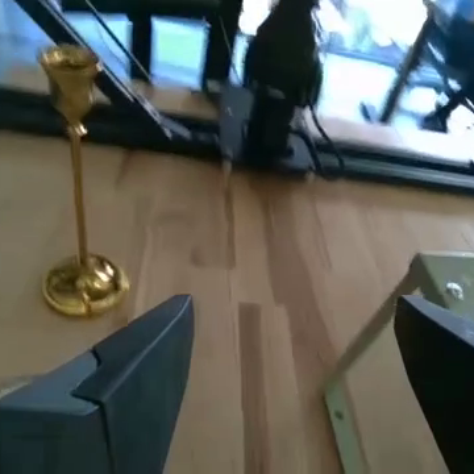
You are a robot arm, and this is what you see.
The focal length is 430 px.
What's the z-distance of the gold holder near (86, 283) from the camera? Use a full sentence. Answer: The distance between the lens and the gold holder is 341 mm.
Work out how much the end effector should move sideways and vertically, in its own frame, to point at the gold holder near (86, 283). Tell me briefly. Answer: It's 153 mm to the left and 98 mm down.
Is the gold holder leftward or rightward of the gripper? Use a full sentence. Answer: Compared with the jaws, the gold holder is off to the left.
